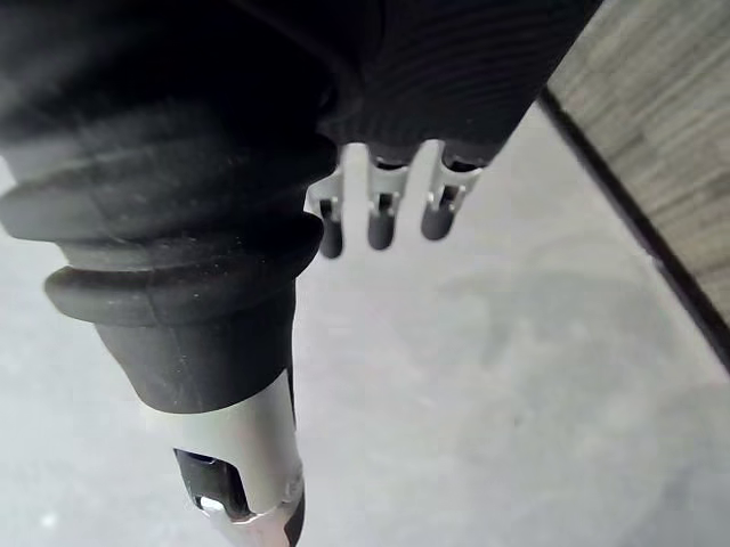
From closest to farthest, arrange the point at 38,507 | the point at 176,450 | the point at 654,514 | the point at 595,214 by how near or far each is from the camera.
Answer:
the point at 176,450, the point at 38,507, the point at 654,514, the point at 595,214

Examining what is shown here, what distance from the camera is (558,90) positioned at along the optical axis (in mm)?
537

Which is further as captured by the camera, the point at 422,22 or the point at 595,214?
the point at 595,214

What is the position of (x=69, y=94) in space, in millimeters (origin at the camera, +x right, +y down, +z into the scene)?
(-33, -22, 38)

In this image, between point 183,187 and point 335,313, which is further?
point 335,313

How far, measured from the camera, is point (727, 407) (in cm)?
46.3

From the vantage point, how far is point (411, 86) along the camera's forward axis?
72mm

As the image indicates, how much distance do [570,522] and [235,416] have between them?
1.422 feet

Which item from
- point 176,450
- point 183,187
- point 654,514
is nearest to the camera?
point 183,187

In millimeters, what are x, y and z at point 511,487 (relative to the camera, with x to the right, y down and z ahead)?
(154, 199, 345)

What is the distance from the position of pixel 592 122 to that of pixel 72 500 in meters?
0.769

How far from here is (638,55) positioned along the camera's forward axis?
19.41 inches

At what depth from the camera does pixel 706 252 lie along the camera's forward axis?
1.645 ft

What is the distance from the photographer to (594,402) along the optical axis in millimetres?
400

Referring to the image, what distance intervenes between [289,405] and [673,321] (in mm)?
603

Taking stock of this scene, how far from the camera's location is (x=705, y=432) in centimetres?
43.9

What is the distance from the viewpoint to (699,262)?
51.0cm

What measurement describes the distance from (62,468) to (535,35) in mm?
365

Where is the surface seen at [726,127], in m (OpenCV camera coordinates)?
(0.485, -0.213, 0.439)

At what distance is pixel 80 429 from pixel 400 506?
0.272 meters

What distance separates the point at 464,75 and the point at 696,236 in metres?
0.647

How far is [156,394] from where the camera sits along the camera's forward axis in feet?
0.203

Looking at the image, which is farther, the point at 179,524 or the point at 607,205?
the point at 607,205
